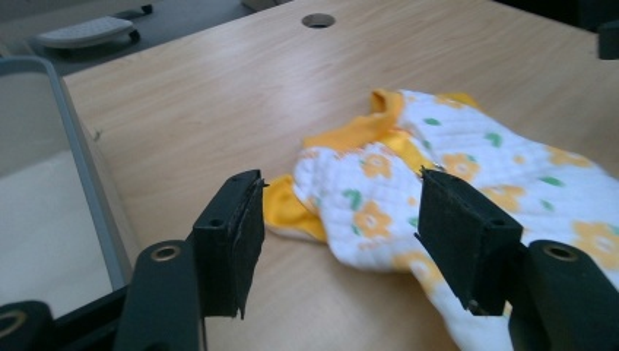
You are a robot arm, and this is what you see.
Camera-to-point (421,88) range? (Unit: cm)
34.4 centimeters
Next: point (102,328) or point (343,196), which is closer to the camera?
Point (102,328)
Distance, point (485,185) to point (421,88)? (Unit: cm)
15.2 centimeters
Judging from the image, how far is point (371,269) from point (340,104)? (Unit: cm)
18.7 centimeters
